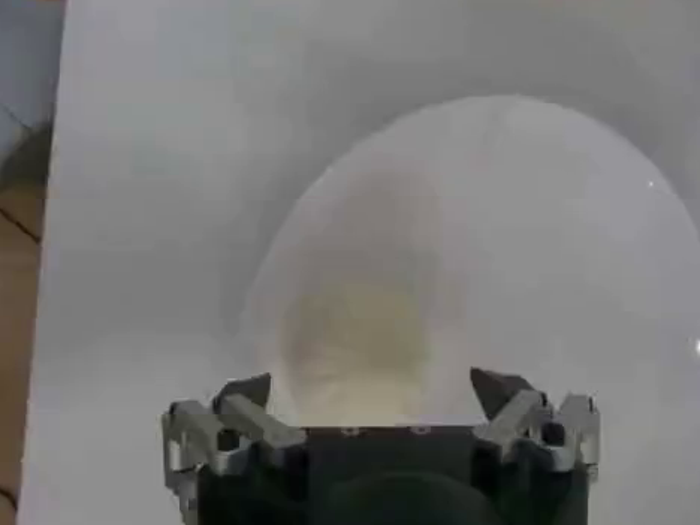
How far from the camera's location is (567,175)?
0.295 meters

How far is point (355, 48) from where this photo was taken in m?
0.276

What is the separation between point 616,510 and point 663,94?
0.923 feet

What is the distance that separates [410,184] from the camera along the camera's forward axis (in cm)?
27.2

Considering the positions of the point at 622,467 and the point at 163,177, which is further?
the point at 622,467

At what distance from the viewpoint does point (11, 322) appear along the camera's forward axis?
0.874 meters

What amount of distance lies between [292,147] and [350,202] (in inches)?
1.74

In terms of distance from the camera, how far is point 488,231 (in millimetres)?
292

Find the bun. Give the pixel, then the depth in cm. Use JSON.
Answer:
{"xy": [355, 343], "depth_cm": 27.2}

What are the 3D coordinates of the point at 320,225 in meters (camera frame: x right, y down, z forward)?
(-0.015, -0.019, 0.258)

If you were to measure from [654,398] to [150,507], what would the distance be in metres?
0.313

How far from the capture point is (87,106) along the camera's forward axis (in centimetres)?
24.1

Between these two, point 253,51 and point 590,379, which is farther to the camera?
point 590,379

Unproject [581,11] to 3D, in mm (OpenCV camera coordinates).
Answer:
(147, -159, 313)

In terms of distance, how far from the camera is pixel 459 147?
274 mm

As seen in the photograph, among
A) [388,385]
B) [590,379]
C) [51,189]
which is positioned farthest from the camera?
[590,379]

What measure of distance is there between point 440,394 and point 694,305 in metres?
0.180

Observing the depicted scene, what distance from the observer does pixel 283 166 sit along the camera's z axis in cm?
26.7
